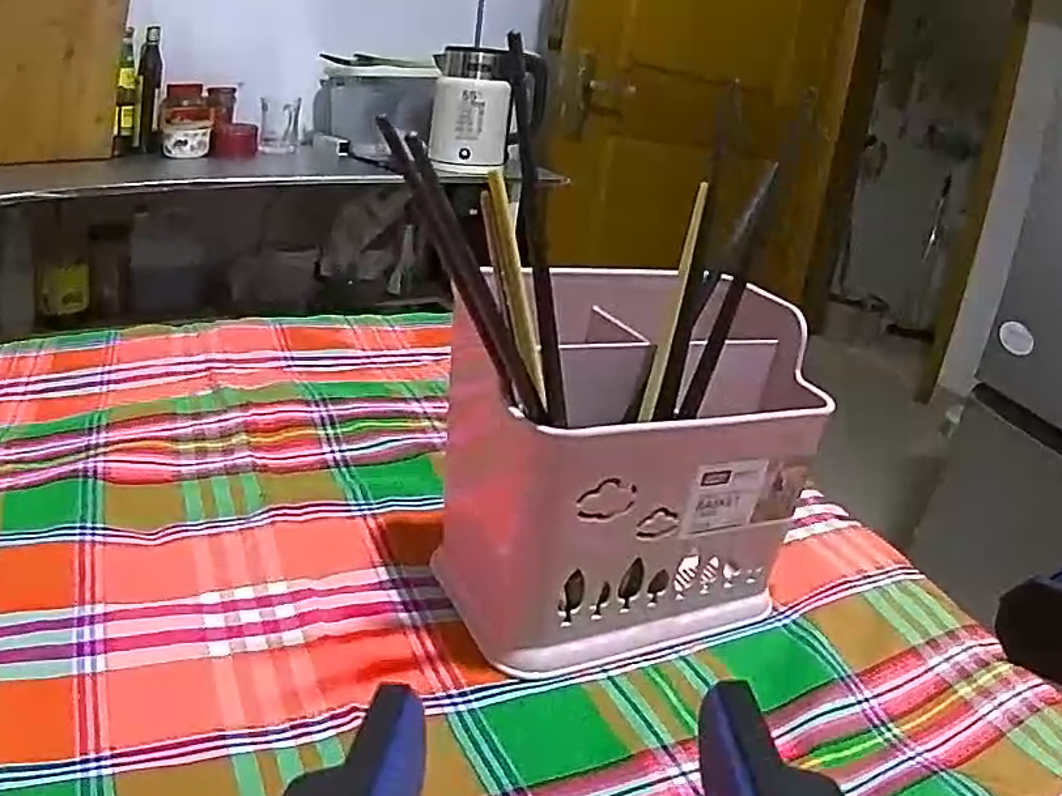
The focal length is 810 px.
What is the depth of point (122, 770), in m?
0.237
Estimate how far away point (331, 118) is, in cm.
146.8
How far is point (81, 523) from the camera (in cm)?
33.9
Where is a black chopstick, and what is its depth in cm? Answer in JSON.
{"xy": [485, 302], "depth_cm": 25.4}
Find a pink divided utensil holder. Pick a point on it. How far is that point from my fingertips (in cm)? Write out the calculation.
Where the fingertips would meet: pixel (554, 706), depth ≈ 13.1 cm
Pink divided utensil holder: pixel (594, 544), depth ≈ 29.9 cm
Forward = object depth - fingertip depth = 29.9 - 13.1 = 16.8 cm
Right of the fingertips ≈ 1.4 cm
Down from the fingertips ≈ -1.7 cm
Distance = √(forward² + right² + down²) = √(16.8² + 1.4² + (-1.7)²) = 16.9 cm
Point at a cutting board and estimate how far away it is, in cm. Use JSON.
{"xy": [42, 101], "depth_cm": 116.7}
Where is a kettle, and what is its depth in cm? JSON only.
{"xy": [471, 113], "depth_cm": 129.6}
